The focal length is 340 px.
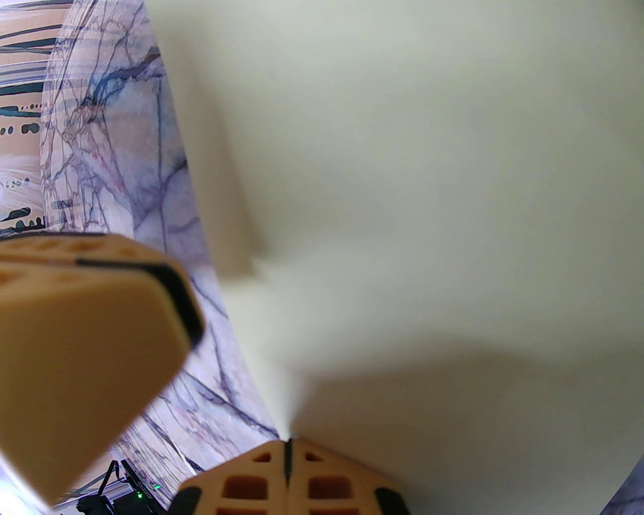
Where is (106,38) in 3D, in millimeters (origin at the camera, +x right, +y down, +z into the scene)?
(-112, -135, 144)

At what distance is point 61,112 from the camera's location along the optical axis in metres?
0.260

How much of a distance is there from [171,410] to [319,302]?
13.8 centimetres

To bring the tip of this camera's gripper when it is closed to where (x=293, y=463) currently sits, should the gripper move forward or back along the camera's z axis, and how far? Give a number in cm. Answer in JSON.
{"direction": "back", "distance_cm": 2.0}

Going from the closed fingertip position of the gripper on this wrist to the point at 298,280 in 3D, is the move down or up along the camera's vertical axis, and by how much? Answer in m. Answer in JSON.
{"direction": "up", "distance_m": 0.044}

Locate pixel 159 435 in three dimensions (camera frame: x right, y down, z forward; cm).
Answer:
(-9.5, 12.6, 20.5)

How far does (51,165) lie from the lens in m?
0.330

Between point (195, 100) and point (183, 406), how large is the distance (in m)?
0.136

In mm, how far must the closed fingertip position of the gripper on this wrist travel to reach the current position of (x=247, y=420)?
27

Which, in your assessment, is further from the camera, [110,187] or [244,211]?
[110,187]

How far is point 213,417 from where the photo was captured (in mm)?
129

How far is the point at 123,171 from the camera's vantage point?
0.461 ft

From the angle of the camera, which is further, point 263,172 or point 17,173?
point 17,173

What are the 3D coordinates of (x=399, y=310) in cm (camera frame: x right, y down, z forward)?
(2.0, 0.9, 6.1)

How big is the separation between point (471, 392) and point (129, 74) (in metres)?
0.170

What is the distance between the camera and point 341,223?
0.066 metres

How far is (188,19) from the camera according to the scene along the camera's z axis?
86mm

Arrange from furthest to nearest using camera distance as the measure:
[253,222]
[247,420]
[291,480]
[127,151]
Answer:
[127,151], [247,420], [253,222], [291,480]

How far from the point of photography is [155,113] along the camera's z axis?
4.32 inches

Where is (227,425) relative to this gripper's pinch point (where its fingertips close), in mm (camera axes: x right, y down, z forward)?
(-28, 16, 31)

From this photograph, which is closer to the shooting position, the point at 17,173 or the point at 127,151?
the point at 127,151

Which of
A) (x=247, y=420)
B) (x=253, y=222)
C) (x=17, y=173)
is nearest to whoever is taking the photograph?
(x=253, y=222)

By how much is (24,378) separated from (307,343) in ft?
0.205

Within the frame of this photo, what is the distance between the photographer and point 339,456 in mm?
73

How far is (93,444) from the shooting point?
3.4 cm

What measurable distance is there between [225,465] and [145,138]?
11.7 centimetres

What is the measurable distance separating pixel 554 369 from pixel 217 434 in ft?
0.434
